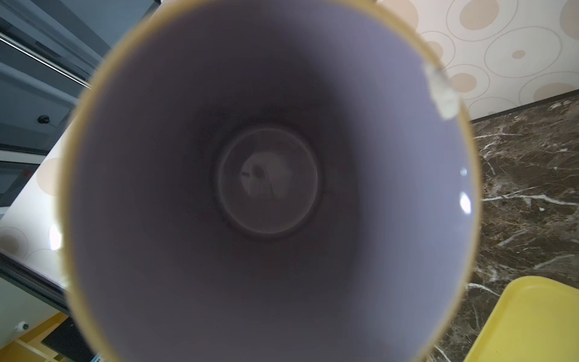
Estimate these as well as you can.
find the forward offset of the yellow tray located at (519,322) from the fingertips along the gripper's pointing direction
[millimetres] roughly 91 mm
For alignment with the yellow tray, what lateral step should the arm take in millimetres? right by 302 mm
